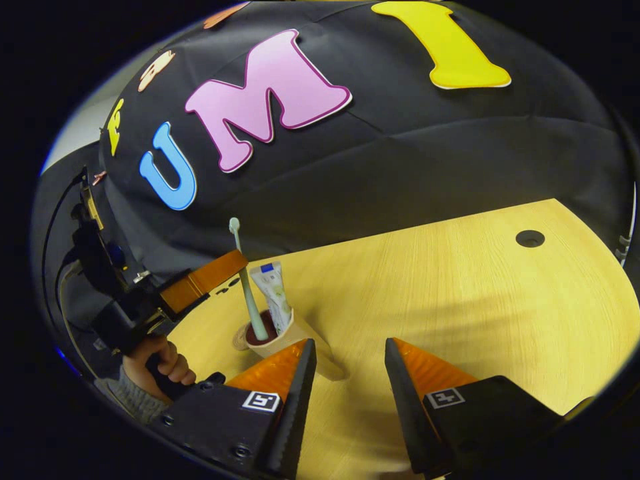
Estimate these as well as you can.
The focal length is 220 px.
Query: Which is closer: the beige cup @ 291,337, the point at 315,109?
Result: The beige cup @ 291,337
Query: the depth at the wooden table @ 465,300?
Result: 214 millimeters
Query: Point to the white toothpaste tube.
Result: 273,290
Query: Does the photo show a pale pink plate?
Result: Nope
